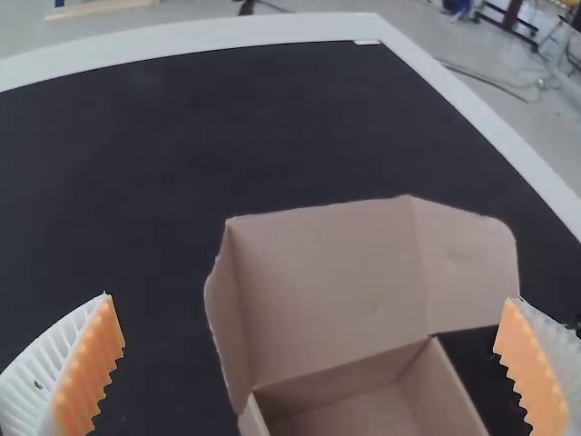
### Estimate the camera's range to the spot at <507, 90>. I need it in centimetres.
298.0 cm or so.

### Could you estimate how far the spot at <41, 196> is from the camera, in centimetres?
Close to 55.2 cm.

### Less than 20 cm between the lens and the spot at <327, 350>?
no

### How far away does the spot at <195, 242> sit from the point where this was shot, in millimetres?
Its depth is about 560 mm.

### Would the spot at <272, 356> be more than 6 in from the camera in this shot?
yes

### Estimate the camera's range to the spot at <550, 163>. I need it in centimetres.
Around 244.3 cm.

